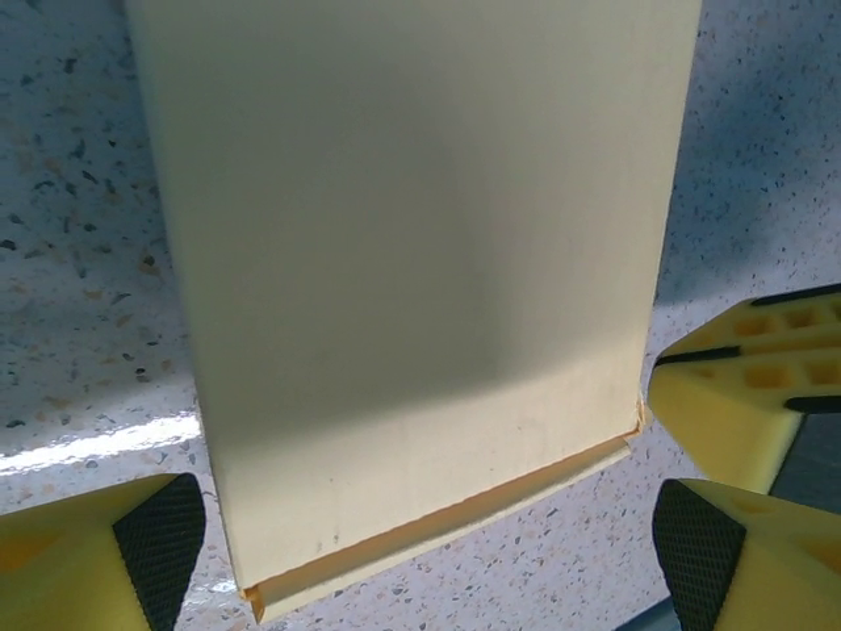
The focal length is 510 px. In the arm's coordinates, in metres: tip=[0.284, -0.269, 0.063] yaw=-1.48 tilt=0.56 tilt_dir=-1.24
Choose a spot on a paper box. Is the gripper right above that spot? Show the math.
Paper box: pixel (421, 263)
Where the gripper would land: (404, 476)
Error right in the image ~ 0.004 m
Error up in the image ~ 0.043 m
Image right, in the arm's axes = (cos(yaw), sin(yaw)) = (cos(-1.48), sin(-1.48)) = (0.091, -0.996)
Image up, in the arm's axes = (-sin(yaw), cos(yaw)) = (0.996, 0.091)
Move = error right * image right + error up * image up = 0.004 * (0.091, -0.996) + 0.043 * (0.996, 0.091) = (0.043, 0.000) m
Target = tip + move = (0.284, -0.269) + (0.043, 0.000) = (0.327, -0.269) m
Length of the move = sqrt(0.043**2 + 0.000**2) = 0.043 m
Lined up (within 0.02 m)? 0.043 >= 0.02, so no
